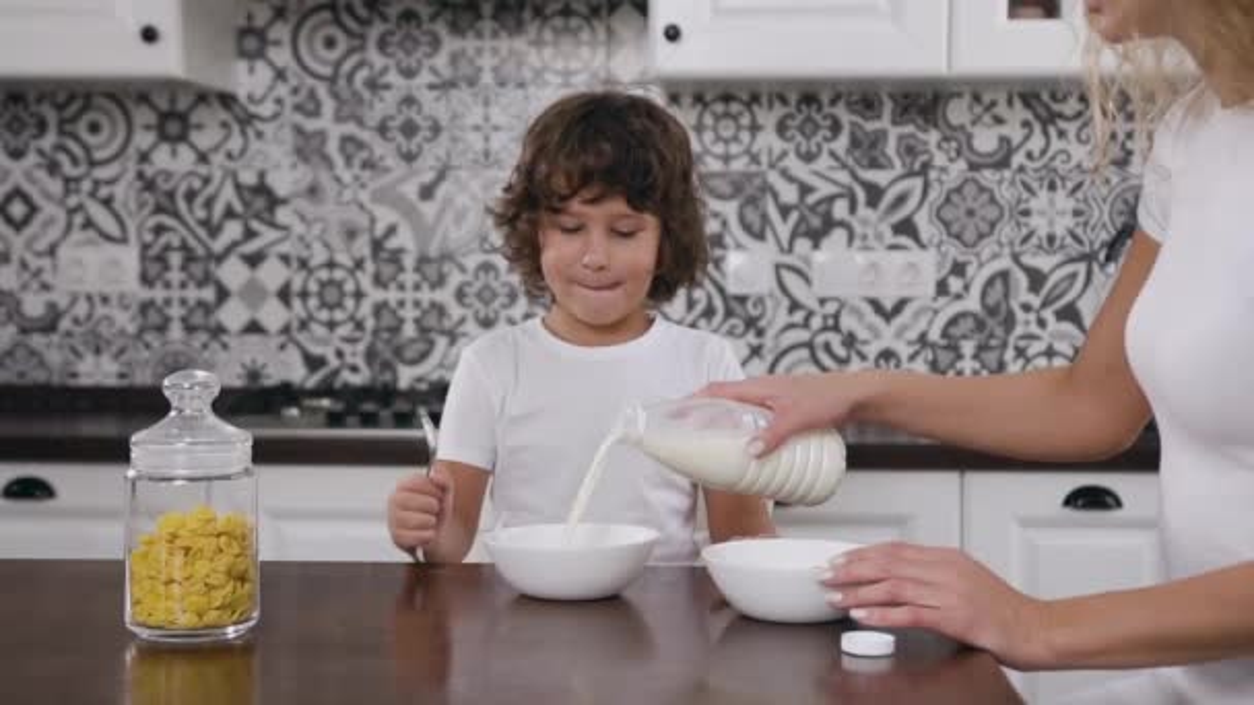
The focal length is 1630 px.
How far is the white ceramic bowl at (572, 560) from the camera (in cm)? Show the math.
Edges: (486, 543), (657, 543)
True size ≈ 14.2 cm
Apparent size = 657 − 486 = 171 px
Depth = focal length × true size ÷ apparent size = 1630 × 14.2 ÷ 171 = 135.4 cm
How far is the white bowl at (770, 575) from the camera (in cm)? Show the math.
Edges: (707, 547), (848, 551)
True size ≈ 11.1 cm
Apparent size = √((848 − 707)² + (551 − 547)²) = 141 px
Depth = focal length × true size ÷ apparent size = 1630 × 11.1 ÷ 141 = 128.3 cm
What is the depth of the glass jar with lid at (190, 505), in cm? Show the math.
Edges: (192, 370), (190, 640)
True size ≈ 20.9 cm
Apparent size = √((192 − 190)² + (640 − 370)²) = 270 px
Depth = focal length × true size ÷ apparent size = 1630 × 20.9 ÷ 270 = 126.2 cm
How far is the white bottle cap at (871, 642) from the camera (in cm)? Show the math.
Edges: (839, 643), (896, 643)
True size ≈ 4.2 cm
Apparent size = 896 − 839 = 57 px
Depth = focal length × true size ÷ apparent size = 1630 × 4.2 ÷ 57 = 120.1 cm
